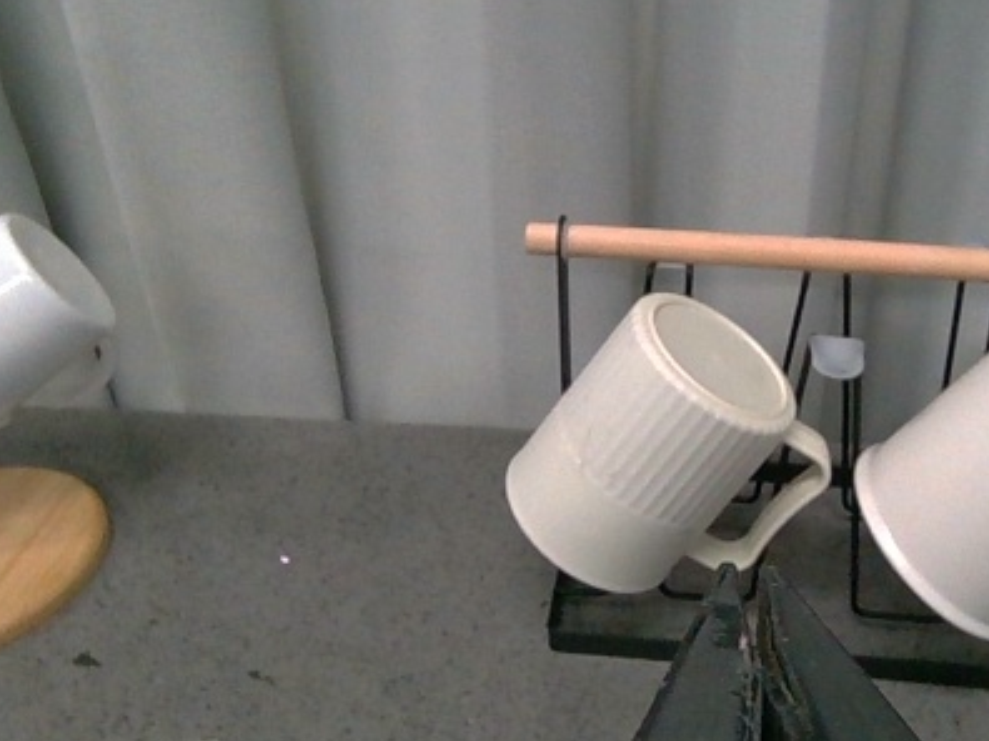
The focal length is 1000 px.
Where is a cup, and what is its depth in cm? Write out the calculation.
Position in the image: (622, 481)
Edge pixels: (584, 581), (765, 351)
Size in pixels = sqrt((765 - 584)**2 + (581 - 351)**2) = 293 px
Real size ~ 11.5 cm
Distance = focal length * real size / size in pixels = 1000 * 11.5 / 293 = 39.2 cm
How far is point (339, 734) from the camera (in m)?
0.406
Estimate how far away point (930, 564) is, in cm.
36.5
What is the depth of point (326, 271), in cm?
54.9
